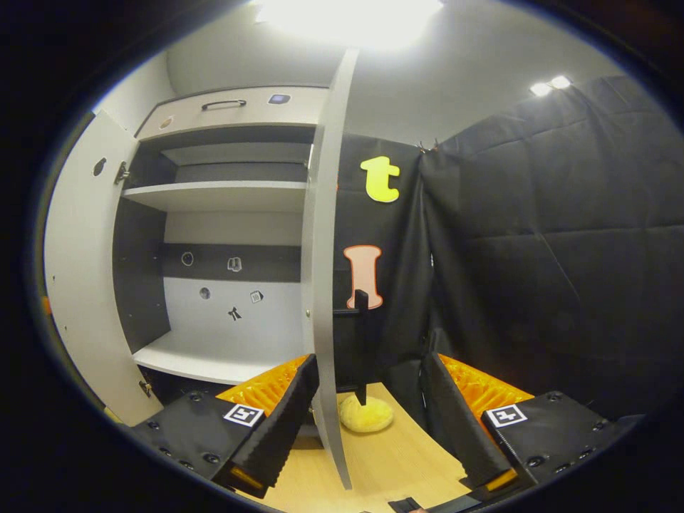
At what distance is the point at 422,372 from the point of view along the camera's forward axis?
934 mm

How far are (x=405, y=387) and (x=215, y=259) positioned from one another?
1.055 meters

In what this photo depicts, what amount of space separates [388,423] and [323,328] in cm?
69.0

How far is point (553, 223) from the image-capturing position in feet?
1.371

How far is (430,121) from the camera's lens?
106.6 cm

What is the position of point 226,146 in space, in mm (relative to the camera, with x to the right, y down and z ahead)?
(-310, -318, 471)

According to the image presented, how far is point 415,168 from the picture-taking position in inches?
42.79

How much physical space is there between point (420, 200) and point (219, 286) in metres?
0.985

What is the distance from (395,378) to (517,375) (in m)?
0.608

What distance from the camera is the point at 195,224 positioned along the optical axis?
0.620 meters

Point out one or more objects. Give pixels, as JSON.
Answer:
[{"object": "wooden floor", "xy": [403, 457]}, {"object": "handle", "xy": [223, 102]}]

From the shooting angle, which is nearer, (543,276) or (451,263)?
(543,276)

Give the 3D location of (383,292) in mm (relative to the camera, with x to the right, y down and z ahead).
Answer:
(185, 184, 999)

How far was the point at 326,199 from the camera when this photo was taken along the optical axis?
0.504 feet

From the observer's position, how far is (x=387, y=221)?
1024 mm

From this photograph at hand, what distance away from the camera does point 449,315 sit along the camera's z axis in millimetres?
896

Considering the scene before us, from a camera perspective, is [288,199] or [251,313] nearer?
[288,199]

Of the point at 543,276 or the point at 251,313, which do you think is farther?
the point at 251,313
